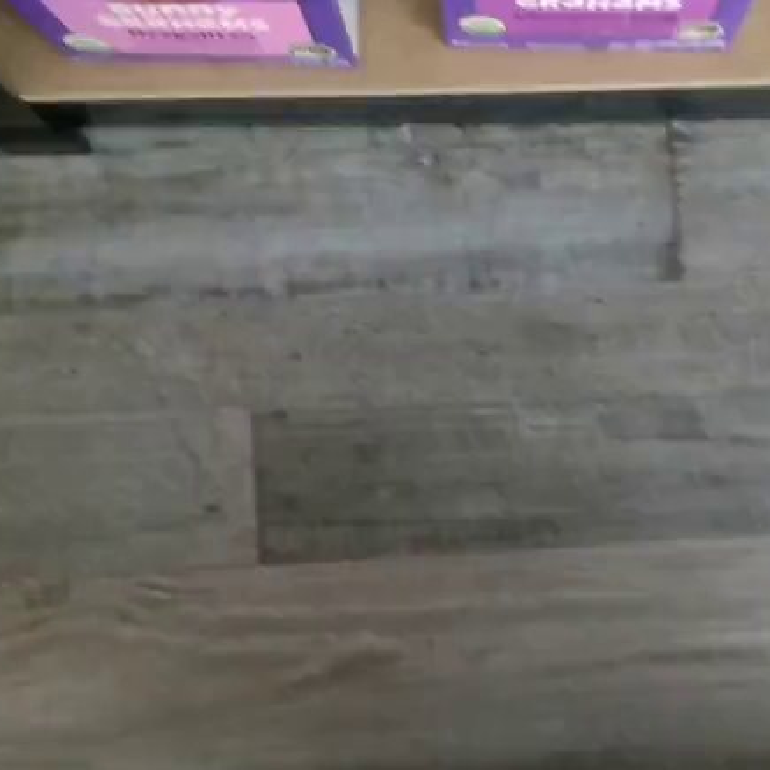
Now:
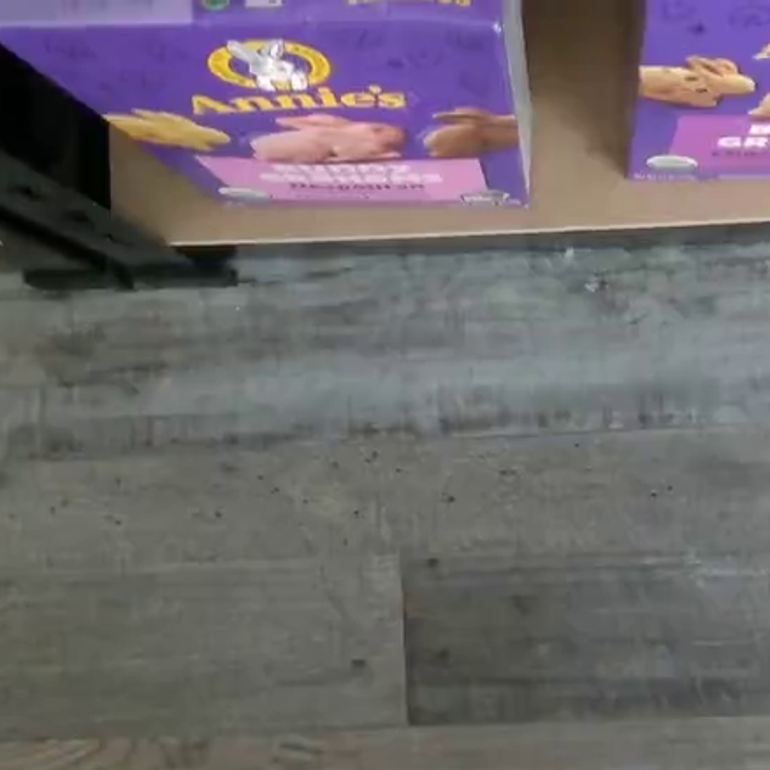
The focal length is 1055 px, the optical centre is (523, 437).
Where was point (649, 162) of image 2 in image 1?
[462, 24]
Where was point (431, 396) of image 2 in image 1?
[278, 261]
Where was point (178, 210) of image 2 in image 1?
[29, 69]
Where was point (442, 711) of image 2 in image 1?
[289, 550]
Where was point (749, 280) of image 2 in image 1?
[568, 158]
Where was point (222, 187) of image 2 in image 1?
[66, 35]
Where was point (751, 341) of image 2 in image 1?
[572, 214]
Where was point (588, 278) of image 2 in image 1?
[422, 153]
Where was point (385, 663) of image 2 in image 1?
[236, 508]
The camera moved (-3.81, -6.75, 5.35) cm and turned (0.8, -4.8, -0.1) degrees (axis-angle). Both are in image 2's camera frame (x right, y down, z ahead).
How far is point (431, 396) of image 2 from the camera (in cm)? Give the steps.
Match in image 1: (278, 261)
Lens distortion: small
Without the rotation = (278, 261) rotated by (-0.8, 4.8, 0.1) degrees = (370, 278)
Disparity in y = 278 - 396 = -118 px
Pixels from centre = 278 - 437 = -159 px
Depth = (focal length × move down - pixels from centre × move ahead) / disparity = (1055 × (-6.75) - (-159) × 5.35) / (-118) = (-7121.25 - (-850.65)) / (-118) = -6270.6 / (-118) = 53.1 cm
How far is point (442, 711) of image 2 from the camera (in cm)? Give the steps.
Match in image 1: (289, 550)
Lens distortion: small
Without the rotation = (289, 550) rotated by (-0.8, 4.8, 0.1) degrees = (380, 563)
Disparity in y = 563 - 711 = -148 px
Pixels from centre = 563 - 437 = 126 px
Depth = (focal length × move down - pixels from centre × move ahead) / disparity = (1055 × (-6.75) - 126 × 5.35) / (-148) = (-7121.25 - 674.1) / (-148) = -7795.35 / (-148) = 52.7 cm
